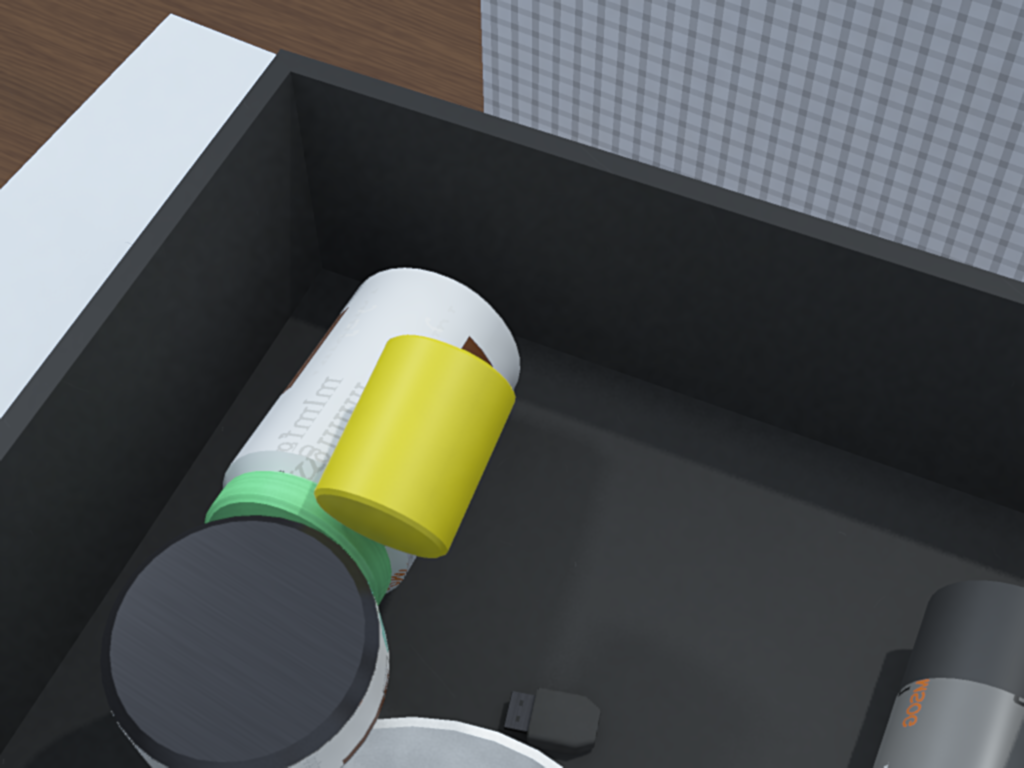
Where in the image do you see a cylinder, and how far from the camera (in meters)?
[416, 445], 0.503 meters

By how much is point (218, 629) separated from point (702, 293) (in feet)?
0.756

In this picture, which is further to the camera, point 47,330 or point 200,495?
point 47,330

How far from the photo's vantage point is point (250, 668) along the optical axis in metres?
0.480

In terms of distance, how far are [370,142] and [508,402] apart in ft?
0.492

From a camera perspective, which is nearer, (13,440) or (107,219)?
(13,440)

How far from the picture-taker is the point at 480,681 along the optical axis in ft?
1.944

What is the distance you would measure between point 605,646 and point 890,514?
0.416 ft

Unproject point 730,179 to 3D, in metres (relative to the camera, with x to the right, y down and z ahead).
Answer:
(0.162, -0.151, 1.195)

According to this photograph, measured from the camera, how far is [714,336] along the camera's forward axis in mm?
628

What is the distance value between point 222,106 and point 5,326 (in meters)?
0.154

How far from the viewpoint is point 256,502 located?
1.766 feet

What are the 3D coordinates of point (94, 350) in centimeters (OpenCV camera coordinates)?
(-14.1, -1.1, 54.3)

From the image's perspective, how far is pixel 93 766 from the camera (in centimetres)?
57.5

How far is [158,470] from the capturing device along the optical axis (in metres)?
0.621

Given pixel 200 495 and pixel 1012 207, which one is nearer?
pixel 200 495

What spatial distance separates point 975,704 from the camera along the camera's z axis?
52.2 centimetres

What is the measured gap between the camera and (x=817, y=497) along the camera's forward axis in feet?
2.091
